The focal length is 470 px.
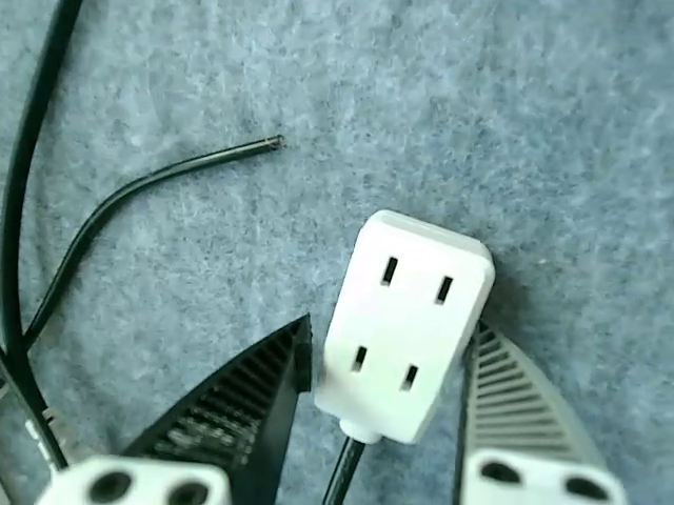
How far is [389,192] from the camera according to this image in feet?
0.37

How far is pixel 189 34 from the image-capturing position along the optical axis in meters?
0.11

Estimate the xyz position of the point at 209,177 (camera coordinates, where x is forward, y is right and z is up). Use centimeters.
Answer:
(12.3, -3.3, 2.0)

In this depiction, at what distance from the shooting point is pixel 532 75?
0.10 meters

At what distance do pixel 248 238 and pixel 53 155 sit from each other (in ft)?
0.20

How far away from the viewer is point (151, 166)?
0.13 metres

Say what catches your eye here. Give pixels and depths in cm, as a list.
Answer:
- white outlet socket block (405, 321): 10.5 cm

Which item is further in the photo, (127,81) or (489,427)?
(127,81)

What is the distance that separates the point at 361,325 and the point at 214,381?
35mm

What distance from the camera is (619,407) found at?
0.381 ft

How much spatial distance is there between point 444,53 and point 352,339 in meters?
0.07

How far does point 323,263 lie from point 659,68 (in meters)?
0.08

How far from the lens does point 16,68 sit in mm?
127

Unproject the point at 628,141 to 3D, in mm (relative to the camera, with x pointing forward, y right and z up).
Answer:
(99, 61, 23)

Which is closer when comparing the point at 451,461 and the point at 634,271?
the point at 634,271

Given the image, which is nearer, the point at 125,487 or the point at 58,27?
the point at 125,487

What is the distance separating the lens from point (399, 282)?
10.4 centimetres

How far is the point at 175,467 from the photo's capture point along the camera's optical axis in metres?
0.07
